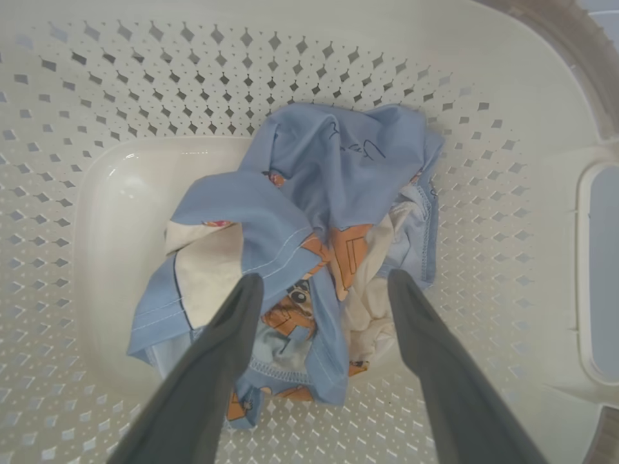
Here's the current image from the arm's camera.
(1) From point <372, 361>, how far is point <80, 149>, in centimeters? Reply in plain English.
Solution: The Euclidean distance from point <372, 361> to point <80, 149> measures 21.9cm.
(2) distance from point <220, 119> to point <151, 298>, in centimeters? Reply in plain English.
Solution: The vector from point <220, 119> to point <151, 298> has a length of 10.2cm.
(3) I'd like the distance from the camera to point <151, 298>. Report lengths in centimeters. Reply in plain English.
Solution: Point <151, 298> sits 16.4cm from the camera.
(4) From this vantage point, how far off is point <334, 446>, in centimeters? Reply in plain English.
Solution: From where the picture was taken, point <334, 446> is about 17.3cm away.
